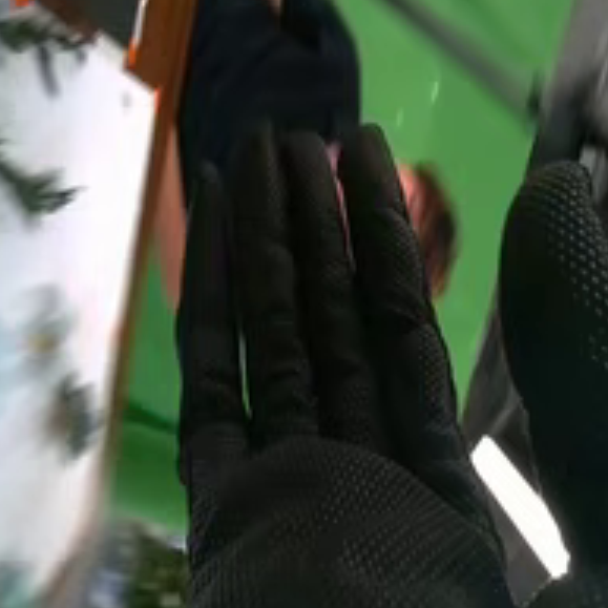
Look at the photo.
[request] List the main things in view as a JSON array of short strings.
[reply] ["black textured gloved fingers", "green surface", "white panel with dark leaf-like shapes", "brown edge strip", "dark blue fabric", "bright white strip"]
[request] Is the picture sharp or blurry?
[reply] It is rather blurry, especially in the background.
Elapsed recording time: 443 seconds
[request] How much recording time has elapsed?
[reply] 443 seconds
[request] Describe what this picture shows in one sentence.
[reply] Black textured gloved fingers fill the foreground, with a green surface, dark blue fabric and a brown-edged white panel with plant-like shapes behind them.
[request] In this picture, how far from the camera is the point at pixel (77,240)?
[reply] 10.9 inches
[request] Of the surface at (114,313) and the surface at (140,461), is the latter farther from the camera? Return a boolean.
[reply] true
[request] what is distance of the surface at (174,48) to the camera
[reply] 15.5 inches
